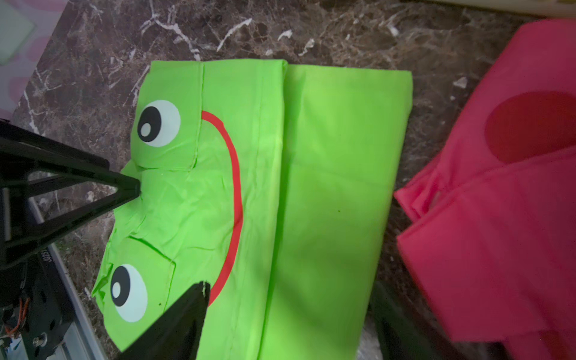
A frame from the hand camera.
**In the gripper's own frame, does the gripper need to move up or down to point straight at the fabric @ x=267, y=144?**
up

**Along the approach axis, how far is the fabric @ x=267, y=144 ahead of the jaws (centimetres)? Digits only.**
6.0

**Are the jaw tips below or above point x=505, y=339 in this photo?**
above

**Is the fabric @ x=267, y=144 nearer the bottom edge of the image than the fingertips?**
no

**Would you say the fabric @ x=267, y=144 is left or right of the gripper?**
left

